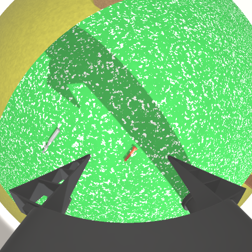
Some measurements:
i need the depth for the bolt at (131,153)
about 9.2 in
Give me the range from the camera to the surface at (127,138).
about 9.3 in
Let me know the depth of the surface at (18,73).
about 34.1 in
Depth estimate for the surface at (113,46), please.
about 8.0 in
